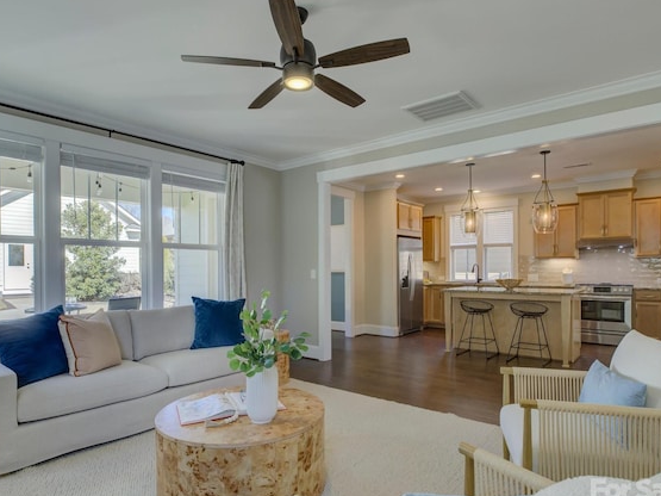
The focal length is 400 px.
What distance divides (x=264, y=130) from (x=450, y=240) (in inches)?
212

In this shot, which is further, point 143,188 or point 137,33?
point 143,188

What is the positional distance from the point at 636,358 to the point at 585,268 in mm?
5822

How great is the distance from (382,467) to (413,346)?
3996 mm

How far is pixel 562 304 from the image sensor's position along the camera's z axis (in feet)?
16.5

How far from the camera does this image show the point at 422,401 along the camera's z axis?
12.2ft

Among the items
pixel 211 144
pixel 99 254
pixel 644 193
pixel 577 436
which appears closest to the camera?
pixel 577 436

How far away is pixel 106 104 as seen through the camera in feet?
12.6

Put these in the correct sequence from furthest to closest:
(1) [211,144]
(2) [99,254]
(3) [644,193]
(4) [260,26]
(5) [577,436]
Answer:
(3) [644,193] > (1) [211,144] > (2) [99,254] > (4) [260,26] > (5) [577,436]

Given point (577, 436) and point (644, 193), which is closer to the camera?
point (577, 436)

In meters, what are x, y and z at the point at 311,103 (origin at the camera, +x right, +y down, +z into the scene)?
(-0.18, -1.34, 3.81)

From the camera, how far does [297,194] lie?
589 centimetres

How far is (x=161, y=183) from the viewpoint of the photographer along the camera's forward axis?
471 centimetres

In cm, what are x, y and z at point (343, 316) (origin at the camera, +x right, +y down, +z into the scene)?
(25, 134, 781)

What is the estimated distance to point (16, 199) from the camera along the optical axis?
146 inches

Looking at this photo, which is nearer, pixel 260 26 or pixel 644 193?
pixel 260 26

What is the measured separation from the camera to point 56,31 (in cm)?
266

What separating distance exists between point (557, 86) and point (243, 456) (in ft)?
12.2

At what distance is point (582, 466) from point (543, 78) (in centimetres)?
292

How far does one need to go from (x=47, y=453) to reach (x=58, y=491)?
0.44 metres

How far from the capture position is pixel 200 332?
151 inches

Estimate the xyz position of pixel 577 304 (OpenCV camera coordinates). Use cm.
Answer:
(331, 76, 539)

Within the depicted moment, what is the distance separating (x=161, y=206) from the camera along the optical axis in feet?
15.5
